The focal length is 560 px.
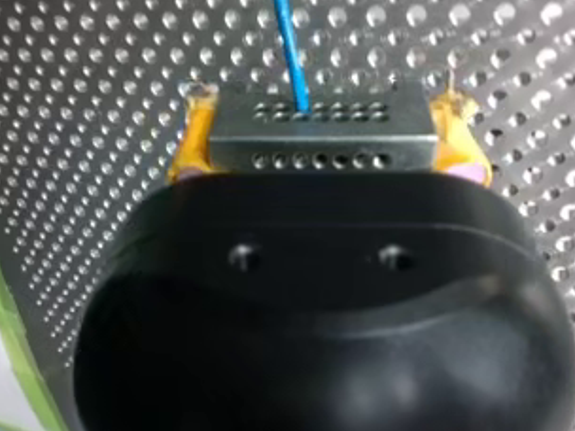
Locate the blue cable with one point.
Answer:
(288,36)

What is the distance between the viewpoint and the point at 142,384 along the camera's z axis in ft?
0.237

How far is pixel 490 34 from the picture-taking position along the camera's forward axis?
26.5cm

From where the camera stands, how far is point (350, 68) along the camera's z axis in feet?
0.985

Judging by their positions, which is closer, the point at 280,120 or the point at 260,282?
the point at 260,282

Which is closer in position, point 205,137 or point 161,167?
point 205,137

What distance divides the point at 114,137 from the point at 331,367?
356mm

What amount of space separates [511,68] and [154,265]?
241 mm

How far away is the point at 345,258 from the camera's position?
0.077m

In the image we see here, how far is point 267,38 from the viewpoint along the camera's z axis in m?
0.309

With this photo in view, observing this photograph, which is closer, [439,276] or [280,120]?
[439,276]

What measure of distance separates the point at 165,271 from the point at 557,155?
0.260m

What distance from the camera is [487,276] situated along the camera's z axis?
75 millimetres

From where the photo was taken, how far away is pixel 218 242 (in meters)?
0.081

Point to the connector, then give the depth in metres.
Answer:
(322, 138), 0.116 metres

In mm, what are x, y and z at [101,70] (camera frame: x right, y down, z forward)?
(-119, -92, 367)

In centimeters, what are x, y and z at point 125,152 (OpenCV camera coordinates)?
(-11.2, -4.4, 39.5)

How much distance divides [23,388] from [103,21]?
47.2 cm

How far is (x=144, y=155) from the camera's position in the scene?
15.37 inches
